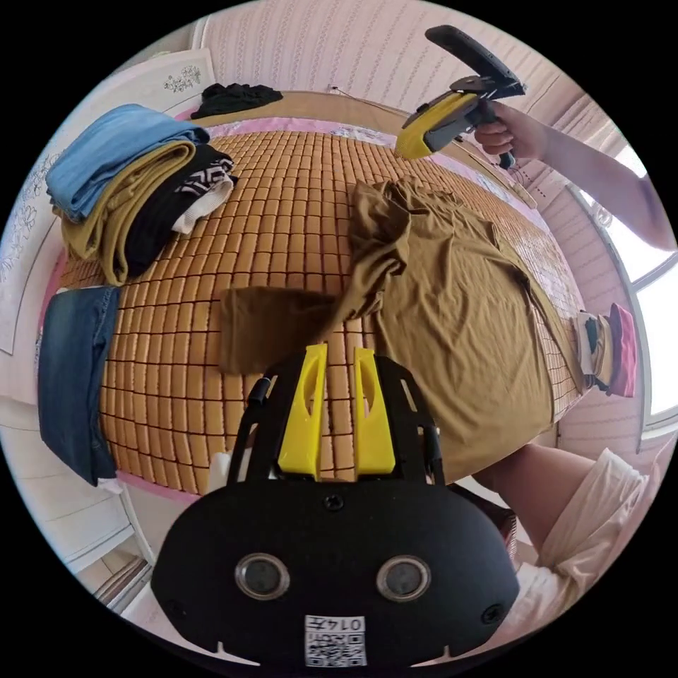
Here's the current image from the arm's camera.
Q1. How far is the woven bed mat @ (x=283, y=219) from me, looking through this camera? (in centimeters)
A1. Looks like 32.6cm.

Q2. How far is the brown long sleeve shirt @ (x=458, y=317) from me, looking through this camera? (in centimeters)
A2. Looks like 34.4cm.

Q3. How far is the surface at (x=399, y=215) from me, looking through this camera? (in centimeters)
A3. Looks like 36.2cm.

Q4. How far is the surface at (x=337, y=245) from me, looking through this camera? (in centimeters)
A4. Looks like 33.2cm.

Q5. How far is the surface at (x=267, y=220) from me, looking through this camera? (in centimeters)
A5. Looks like 31.9cm.

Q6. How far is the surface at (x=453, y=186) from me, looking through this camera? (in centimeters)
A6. Looks like 51.5cm.

